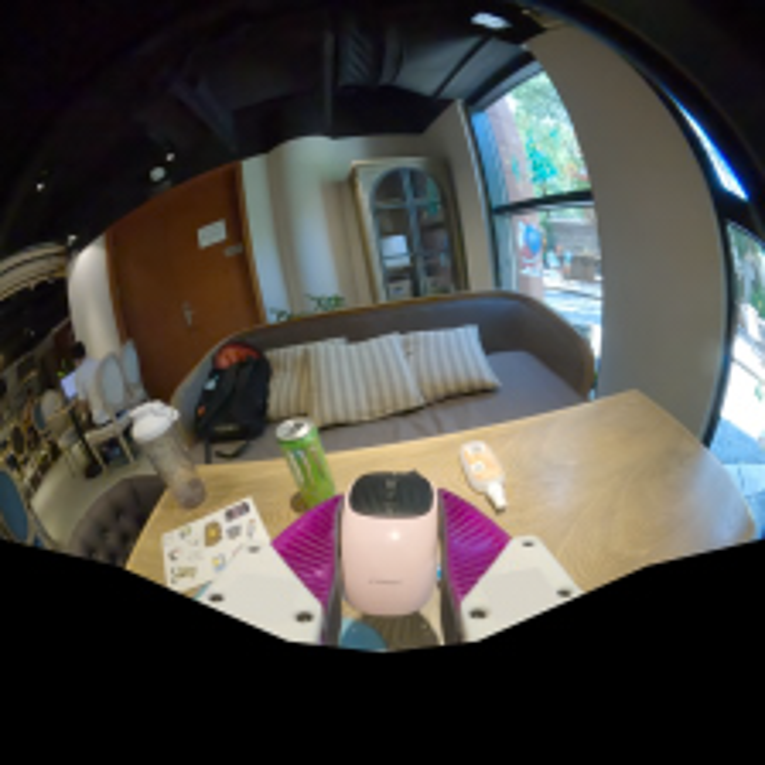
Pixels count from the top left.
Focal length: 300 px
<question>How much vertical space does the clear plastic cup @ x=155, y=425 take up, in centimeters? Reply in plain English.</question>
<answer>The clear plastic cup @ x=155, y=425 rises 20.6 cm from the work surface.</answer>
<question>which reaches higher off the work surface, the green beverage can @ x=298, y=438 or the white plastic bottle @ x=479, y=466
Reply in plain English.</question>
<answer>The one that's taller is the green beverage can.</answer>
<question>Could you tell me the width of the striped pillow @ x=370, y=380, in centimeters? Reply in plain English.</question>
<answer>The width of the striped pillow @ x=370, y=380 is 41.3 cm.</answer>
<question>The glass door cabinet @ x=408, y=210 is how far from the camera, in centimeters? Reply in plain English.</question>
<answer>From the viewpoint of this photo, the glass door cabinet @ x=408, y=210 is 222.3 cm away.</answer>
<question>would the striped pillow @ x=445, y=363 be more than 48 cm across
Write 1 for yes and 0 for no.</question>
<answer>0</answer>
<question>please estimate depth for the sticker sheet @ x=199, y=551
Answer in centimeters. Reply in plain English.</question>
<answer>Looking through the camera, the sticker sheet @ x=199, y=551 is about 36.2 cm away.</answer>
